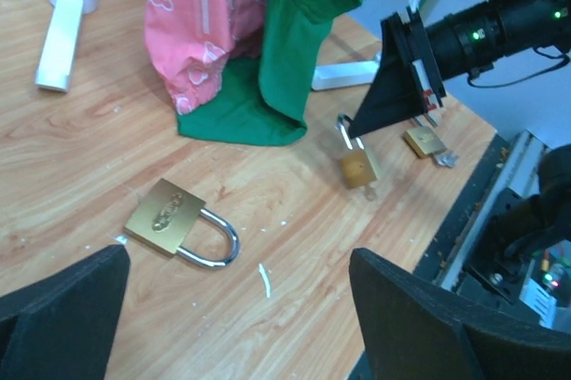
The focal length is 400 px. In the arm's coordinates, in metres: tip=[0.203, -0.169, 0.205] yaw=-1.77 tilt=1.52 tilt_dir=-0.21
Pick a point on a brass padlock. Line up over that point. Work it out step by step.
Brass padlock: at (167, 212)
Spot straight below the gripper: (159, 377)
Offset right in the image ≈ -0.014 m
Offset up in the image ≈ 0.139 m
Image right, in the arm's axes = (cos(yaw), sin(yaw)) = (cos(-1.77), sin(-1.77)) = (-0.198, -0.980)
Image up, in the arm's axes = (-sin(yaw), cos(yaw)) = (0.980, -0.198)
Move = offset right * image right + offset up * image up = -0.014 * (-0.198, -0.980) + 0.139 * (0.980, -0.198) = (0.139, -0.014) m
New position = tip + move = (0.203, -0.169) + (0.139, -0.014) = (0.342, -0.183) m
Distance to move = sqrt(0.139^2 + (-0.014)^2) = 0.140 m
Already lined up (within 0.02 m)? 0.140 >= 0.02, so no
